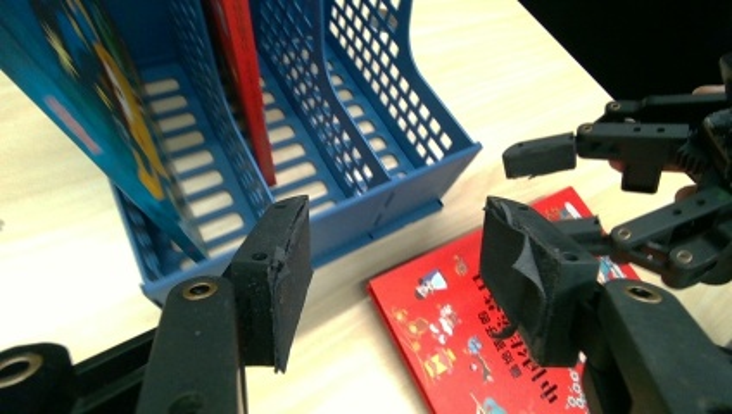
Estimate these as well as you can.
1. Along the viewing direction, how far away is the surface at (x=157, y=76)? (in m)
0.373 m.
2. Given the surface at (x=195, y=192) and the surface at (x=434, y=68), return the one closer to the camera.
The surface at (x=195, y=192).
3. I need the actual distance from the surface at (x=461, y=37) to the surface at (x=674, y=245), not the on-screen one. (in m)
0.432 m.
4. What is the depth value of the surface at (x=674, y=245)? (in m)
0.162 m.
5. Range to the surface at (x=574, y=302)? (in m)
0.074 m.
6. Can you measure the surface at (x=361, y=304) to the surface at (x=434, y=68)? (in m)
0.315 m.
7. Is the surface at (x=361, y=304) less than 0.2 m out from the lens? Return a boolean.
False
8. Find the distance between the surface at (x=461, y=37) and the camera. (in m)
0.514 m.
